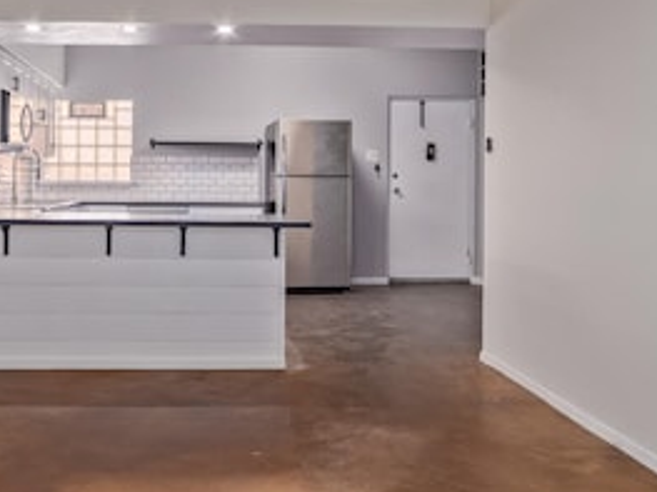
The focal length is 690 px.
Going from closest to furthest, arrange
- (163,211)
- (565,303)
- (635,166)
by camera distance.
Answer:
(635,166) → (565,303) → (163,211)

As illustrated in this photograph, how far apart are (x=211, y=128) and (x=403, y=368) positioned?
12.1ft

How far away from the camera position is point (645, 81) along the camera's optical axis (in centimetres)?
293

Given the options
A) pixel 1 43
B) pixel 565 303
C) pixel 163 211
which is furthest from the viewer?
pixel 163 211

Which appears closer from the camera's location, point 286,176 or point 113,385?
point 113,385

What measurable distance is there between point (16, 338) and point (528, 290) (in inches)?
116

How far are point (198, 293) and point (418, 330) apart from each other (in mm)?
2014

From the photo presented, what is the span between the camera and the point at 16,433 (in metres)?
3.00

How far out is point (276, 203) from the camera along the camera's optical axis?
696cm

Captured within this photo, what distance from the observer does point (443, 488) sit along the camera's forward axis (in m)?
2.76

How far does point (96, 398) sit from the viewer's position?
11.6ft

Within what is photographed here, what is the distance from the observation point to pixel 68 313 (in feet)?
13.0

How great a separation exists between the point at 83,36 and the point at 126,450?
2.68m

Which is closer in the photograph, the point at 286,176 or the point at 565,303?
the point at 565,303

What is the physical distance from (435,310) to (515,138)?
252cm

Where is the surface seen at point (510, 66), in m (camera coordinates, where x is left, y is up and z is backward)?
(-1.03, 1.06, -4.10)

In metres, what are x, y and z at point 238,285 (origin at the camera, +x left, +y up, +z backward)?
(0.57, -0.23, -4.15)

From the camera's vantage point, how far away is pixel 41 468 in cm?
267

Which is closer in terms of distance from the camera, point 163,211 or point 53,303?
point 53,303

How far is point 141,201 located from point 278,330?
10.1 feet

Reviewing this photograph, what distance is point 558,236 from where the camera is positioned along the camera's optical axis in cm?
366

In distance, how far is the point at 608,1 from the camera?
3.14m

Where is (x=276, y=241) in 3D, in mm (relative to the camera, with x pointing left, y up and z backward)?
(341, 43, -4157)
